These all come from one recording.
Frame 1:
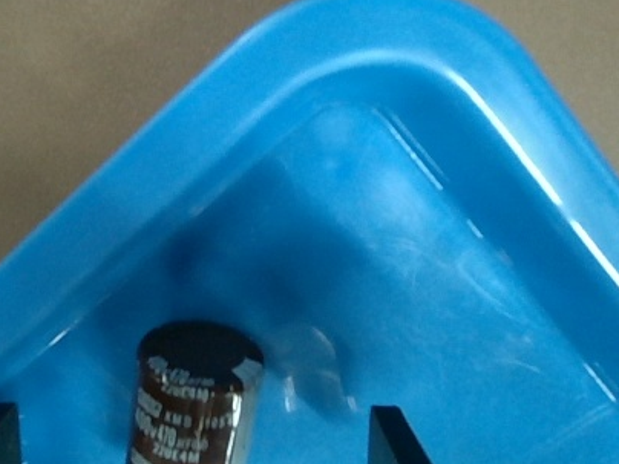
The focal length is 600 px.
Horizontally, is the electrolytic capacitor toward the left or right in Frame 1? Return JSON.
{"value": "left"}
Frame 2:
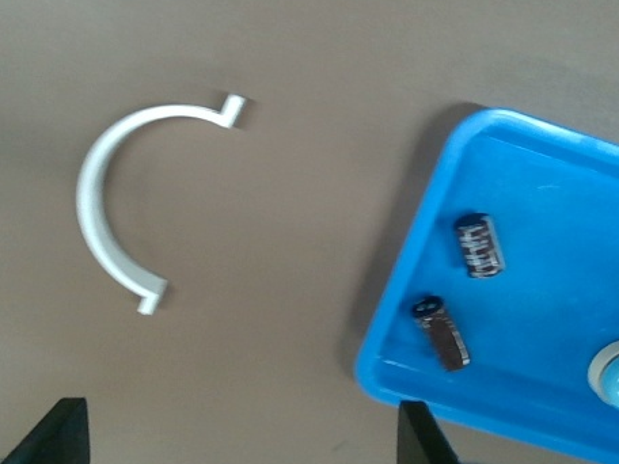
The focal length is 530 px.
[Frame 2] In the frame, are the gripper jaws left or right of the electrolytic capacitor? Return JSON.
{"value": "left"}
